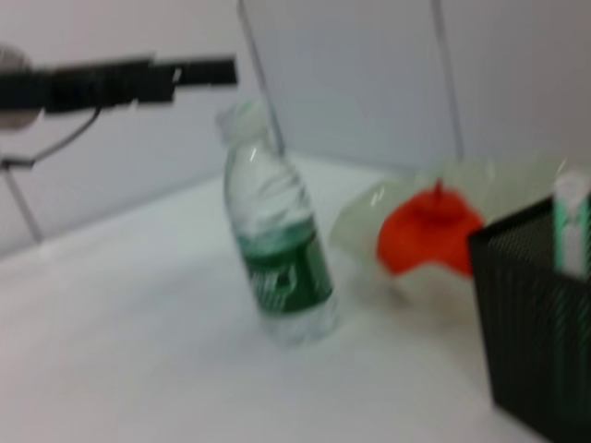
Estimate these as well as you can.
**Which has the lower depth value, the surface at column 355, row 227 or the surface at column 136, row 113? Tell me briefly.**
I'd say the surface at column 355, row 227.

**Find which of the surface at column 264, row 215 and the surface at column 524, row 49 lies farther from the camera. Tell me briefly.**
The surface at column 524, row 49 is further away.

**At what distance from the camera does the surface at column 267, row 300 appear? Tell me briefly.**
The depth is 15.8 inches.

**Which is the far one, the surface at column 486, row 311 or the surface at column 95, row 421? Tell me briefly.**
The surface at column 95, row 421 is the farther one.

**Give an estimate of the distance between the surface at column 136, row 113 and the surface at column 486, row 311. Tell me briefly.**
They're about 26.6 inches apart.

